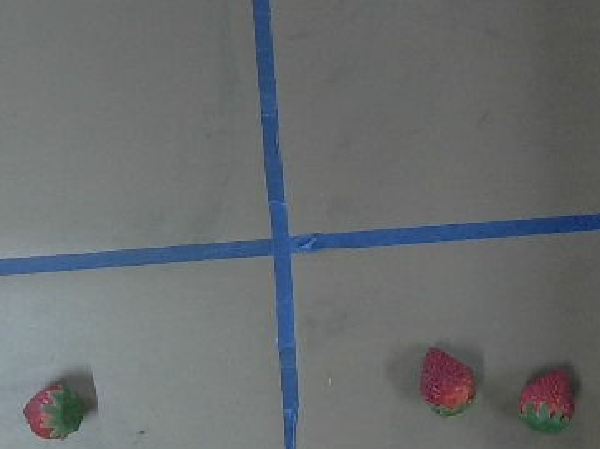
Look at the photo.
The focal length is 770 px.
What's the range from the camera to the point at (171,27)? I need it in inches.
17

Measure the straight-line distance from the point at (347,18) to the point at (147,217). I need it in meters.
0.16

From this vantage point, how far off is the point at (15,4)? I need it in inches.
17

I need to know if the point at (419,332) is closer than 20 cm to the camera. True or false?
False.

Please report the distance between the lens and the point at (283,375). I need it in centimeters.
46

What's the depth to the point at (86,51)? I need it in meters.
0.44

